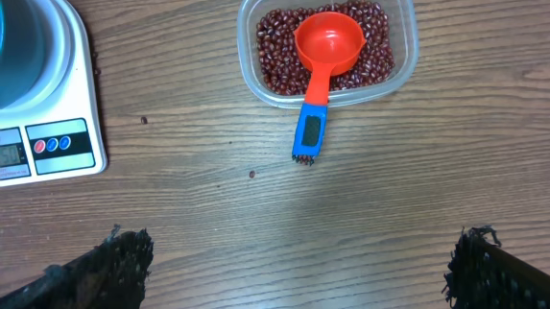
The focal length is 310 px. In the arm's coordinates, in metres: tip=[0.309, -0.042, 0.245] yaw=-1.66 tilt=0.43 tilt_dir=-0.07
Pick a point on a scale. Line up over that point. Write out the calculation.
Scale: pixel (52, 149)
Going straight down, the gripper lands at: (307, 166)
Gap right in the image ≈ -0.281 m
Gap up in the image ≈ 0.018 m
Image right, in the arm's axes = (cos(yaw), sin(yaw)) = (cos(-1.66), sin(-1.66)) = (-0.089, -0.996)
Image up, in the arm's axes = (-sin(yaw), cos(yaw)) = (0.996, -0.089)
Move = gap right × image right + gap up × image up = -0.281 × (-0.089, -0.996) + 0.018 × (0.996, -0.089) = (0.043, 0.278) m
Goal = tip + move = (0.309, -0.042) + (0.043, 0.278) = (0.352, 0.236) m
Distance to move = √(0.043² + 0.278²) = 0.281 m
Lined up before moving (within 0.02 m)? 0.281 ≥ 0.02, so no
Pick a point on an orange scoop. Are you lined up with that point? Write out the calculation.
Orange scoop: pixel (329, 38)
Going straight down, the gripper lands at: (307, 166)
Gap right in the image ≈ 0.022 m
Gap up in the image ≈ 0.132 m
Image right, in the arm's axes = (cos(yaw), sin(yaw)) = (cos(-1.66), sin(-1.66)) = (-0.089, -0.996)
Image up, in the arm's axes = (-sin(yaw), cos(yaw)) = (0.996, -0.089)
Move = gap right × image right + gap up × image up = 0.022 × (-0.089, -0.996) + 0.132 × (0.996, -0.089) = (0.130, -0.034) m
Goal = tip + move = (0.309, -0.042) + (0.130, -0.034) = (0.439, -0.076) m
Distance to move = √(0.130² + (-0.034)²) = 0.134 m
Lined up (within 0.02 m)? 0.134 ≥ 0.02, so no
